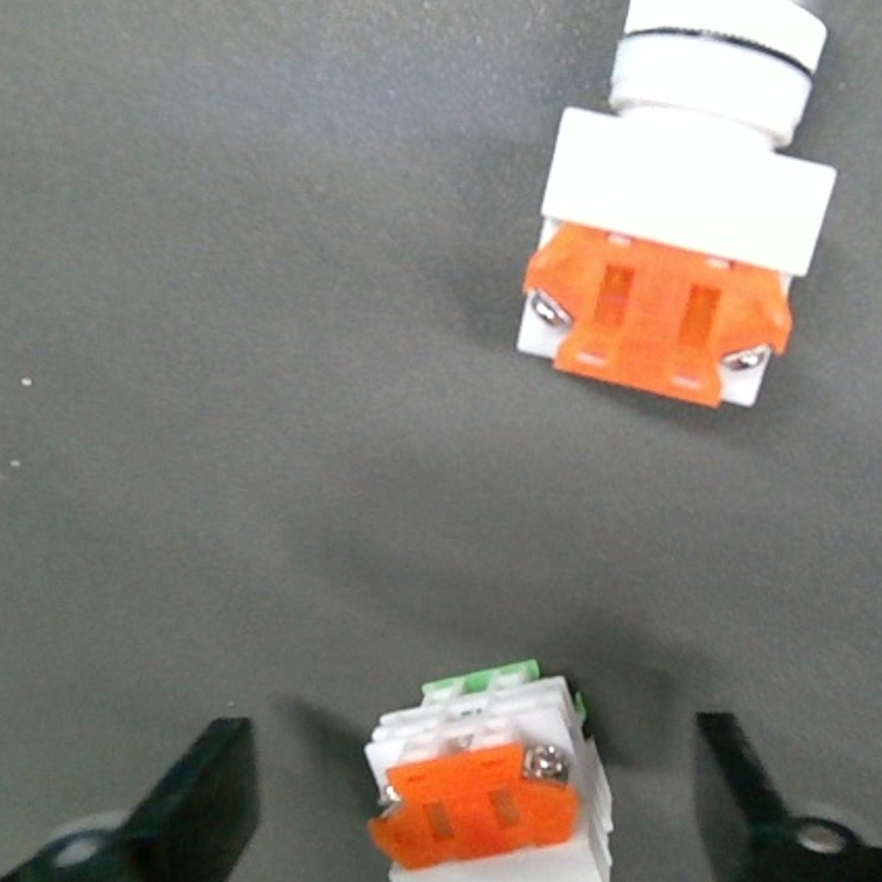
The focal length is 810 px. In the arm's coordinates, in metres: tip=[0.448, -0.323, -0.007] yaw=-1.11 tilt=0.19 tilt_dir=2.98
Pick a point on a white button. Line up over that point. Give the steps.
White button: pixel (485, 818)
Where the gripper would land: (477, 773)
Error right in the image ≈ 0.006 m
Error up in the image ≈ 0.010 m (measured parallel to the ground, though from here the point appears below the landing spot)
Image right, in the arm's axes = (cos(yaw), sin(yaw)) = (cos(-1.11), sin(-1.11)) = (0.445, -0.896)
Image up, in the arm's axes = (-sin(yaw), cos(yaw)) = (0.896, 0.445)
Move = error right · image right + error up · image up = 0.006 · (0.445, -0.896) + 0.010 · (0.896, 0.445) = (0.012, -0.001) m
New position = tip + move = (0.448, -0.323) + (0.012, -0.001) = (0.460, -0.324) m
Length of the move = √(0.012² + (-0.001)²) = 0.012 m
Already lined up (within 0.02 m)? 0.012 < 0.02, so yes
